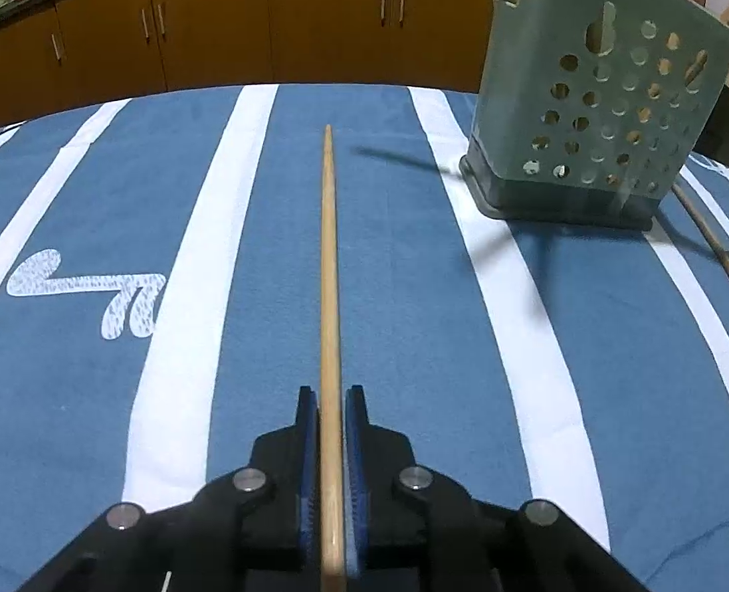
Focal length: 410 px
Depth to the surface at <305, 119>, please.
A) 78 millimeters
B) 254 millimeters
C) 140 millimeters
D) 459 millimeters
B) 254 millimeters

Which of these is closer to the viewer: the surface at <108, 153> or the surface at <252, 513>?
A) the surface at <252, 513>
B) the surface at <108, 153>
A) the surface at <252, 513>

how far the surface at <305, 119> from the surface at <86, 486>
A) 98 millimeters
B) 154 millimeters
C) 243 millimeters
C) 243 millimeters

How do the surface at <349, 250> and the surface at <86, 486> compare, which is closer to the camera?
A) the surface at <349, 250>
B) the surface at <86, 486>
B) the surface at <86, 486>

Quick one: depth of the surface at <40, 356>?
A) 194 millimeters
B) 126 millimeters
B) 126 millimeters

